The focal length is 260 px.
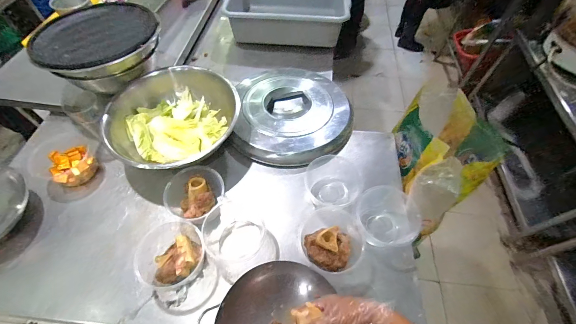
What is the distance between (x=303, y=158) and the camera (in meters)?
0.80

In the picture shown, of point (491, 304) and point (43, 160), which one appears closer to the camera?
point (43, 160)

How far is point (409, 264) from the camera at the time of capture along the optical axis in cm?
62.6

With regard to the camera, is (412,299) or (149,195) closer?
(412,299)

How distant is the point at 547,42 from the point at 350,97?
3.959 ft

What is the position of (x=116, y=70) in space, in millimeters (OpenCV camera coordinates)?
(-508, -272, 775)

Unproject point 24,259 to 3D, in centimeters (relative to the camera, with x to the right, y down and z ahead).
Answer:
(-66.6, 24.6, 66.0)

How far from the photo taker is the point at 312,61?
1.14m

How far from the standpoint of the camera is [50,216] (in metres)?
0.70

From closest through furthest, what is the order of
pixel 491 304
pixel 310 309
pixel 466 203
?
1. pixel 310 309
2. pixel 491 304
3. pixel 466 203

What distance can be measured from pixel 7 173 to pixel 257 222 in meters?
0.66

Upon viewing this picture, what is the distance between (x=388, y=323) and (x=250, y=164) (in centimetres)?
52.2

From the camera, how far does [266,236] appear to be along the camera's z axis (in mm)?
671

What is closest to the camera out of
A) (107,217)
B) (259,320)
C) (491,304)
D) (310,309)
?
(310,309)

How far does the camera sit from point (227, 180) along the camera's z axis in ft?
2.51

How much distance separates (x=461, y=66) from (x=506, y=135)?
0.54m

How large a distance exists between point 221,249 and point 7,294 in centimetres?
51.8

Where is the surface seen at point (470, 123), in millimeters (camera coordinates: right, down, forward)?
(484, -103, 695)

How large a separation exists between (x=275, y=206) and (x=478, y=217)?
1.38 metres

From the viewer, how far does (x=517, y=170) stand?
1.47m

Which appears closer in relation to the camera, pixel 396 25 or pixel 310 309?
pixel 310 309

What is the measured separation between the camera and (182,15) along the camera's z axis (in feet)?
3.68

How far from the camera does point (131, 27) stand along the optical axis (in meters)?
0.79
